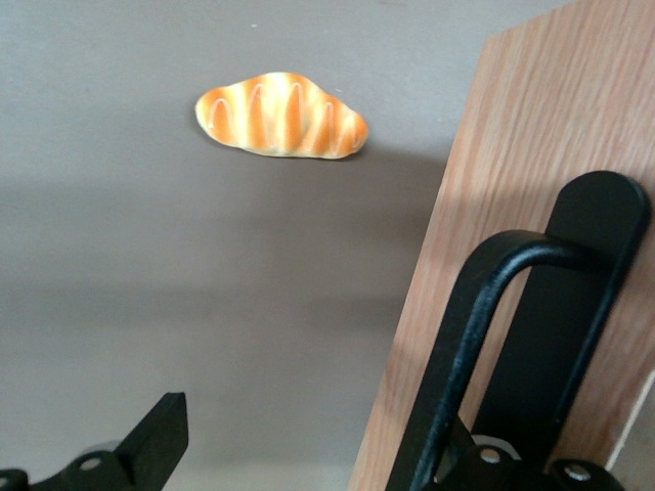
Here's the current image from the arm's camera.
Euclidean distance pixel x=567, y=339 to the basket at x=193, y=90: not in the image
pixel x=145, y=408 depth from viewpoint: 37.1 centimeters
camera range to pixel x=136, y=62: 29.5 centimeters
